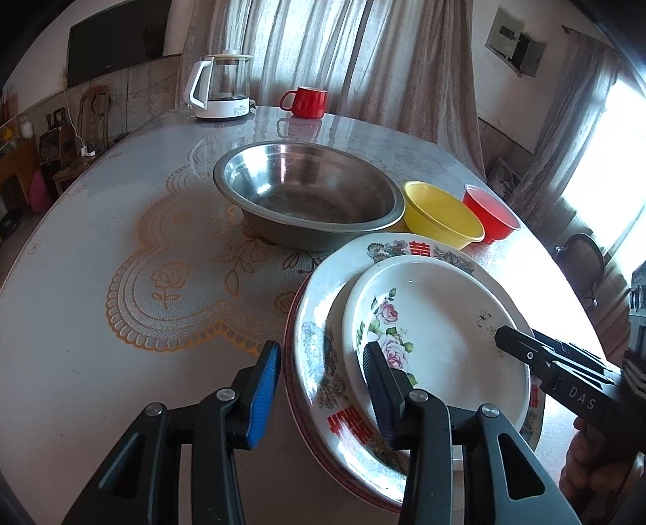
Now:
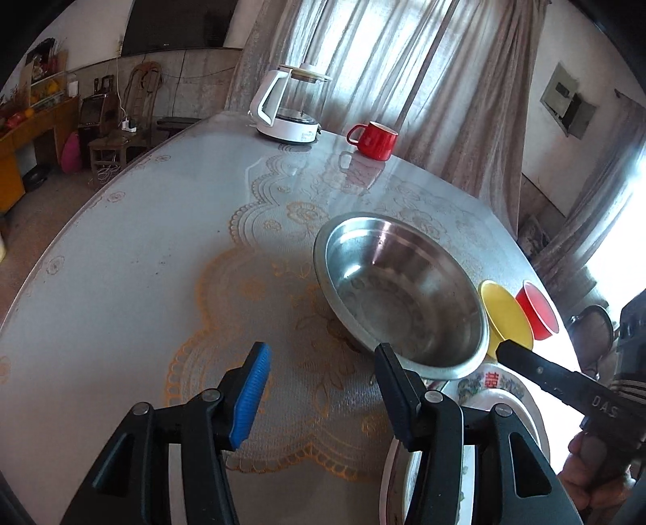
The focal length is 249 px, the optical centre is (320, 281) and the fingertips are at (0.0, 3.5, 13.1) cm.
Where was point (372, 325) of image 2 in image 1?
[283, 214]
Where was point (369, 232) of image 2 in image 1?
[270, 156]
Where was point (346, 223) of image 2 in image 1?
[245, 151]
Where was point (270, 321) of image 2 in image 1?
[193, 234]
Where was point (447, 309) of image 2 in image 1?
[355, 191]
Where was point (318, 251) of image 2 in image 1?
[215, 168]
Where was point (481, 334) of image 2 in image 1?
[393, 202]
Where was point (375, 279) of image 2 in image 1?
[292, 195]
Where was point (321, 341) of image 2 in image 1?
[236, 241]
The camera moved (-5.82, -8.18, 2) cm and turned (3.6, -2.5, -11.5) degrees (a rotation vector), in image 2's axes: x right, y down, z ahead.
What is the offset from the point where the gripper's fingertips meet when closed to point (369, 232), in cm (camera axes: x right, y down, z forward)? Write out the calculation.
In image 1: (270, 156)
Lens distortion: too large to triangulate
Estimated depth ≈ 23.4 cm
Right of the camera ≈ 4.7 cm
Down from the camera ≈ -4.8 cm
From the fingertips = (right, down, depth) - fingertips = (4.7, -4.8, 23.4) - (0.0, 3.5, 13.1) = (4.7, -8.3, 10.3) cm
Between the fingers? no
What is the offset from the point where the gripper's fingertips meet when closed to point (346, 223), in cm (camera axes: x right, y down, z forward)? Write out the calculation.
In image 1: (245, 151)
Lens distortion: too large to triangulate
Estimated depth ≈ 21.3 cm
Right of the camera ≈ 2.3 cm
Down from the camera ≈ -5.1 cm
From the fingertips = (right, down, depth) - fingertips = (2.3, -5.1, 21.3) - (0.0, 3.5, 13.1) = (2.3, -8.6, 8.2) cm
Between the fingers? no
